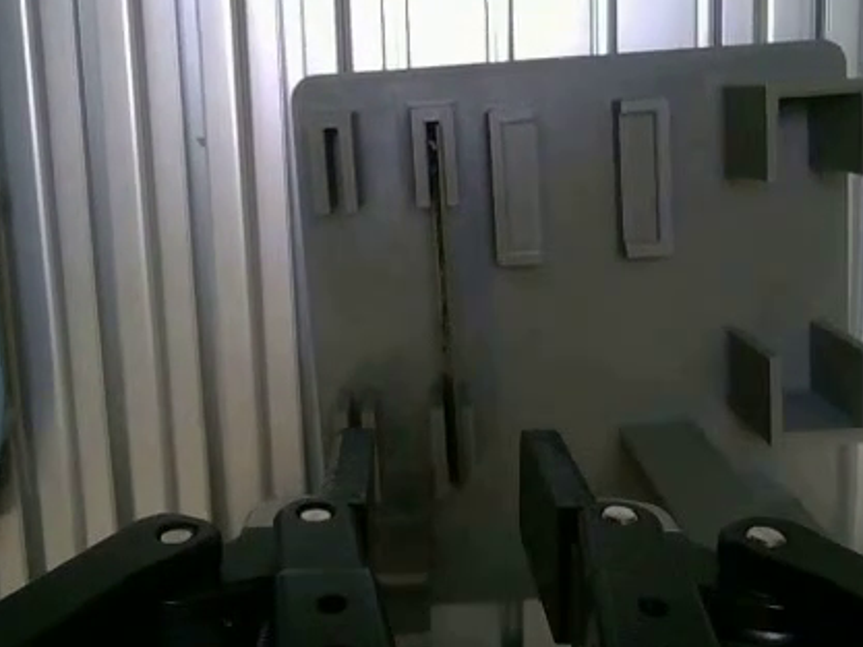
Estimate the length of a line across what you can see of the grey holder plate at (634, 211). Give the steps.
Actual size ≈ 20.8 cm
Edges: (309, 344), (844, 307)
Size in the image = √((844 − 309)² + (344 − 307)²) = 536 px
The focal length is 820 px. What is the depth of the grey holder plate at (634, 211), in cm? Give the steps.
Depth = focal length × actual size / size in the image = 820 × 20.8 / 536 = 31.8 cm
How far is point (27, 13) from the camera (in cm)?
31.4
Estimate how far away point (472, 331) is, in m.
0.316
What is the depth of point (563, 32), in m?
0.309
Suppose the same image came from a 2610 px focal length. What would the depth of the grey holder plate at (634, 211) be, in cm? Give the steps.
Depth = focal length × actual size / size in the image = 2610 × 20.8 / 536 = 101.3 cm
